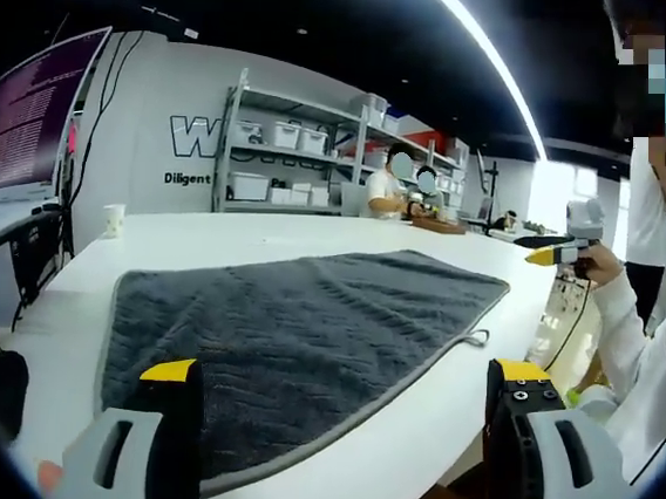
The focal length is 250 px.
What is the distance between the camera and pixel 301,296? 0.33 meters.
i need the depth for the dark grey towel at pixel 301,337 0.24 meters.
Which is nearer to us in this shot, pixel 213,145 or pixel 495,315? Pixel 495,315.
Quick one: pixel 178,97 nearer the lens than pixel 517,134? Yes.
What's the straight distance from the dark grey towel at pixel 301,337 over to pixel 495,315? 0.31 meters.
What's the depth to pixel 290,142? 2.25 meters.
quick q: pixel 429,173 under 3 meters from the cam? Yes.
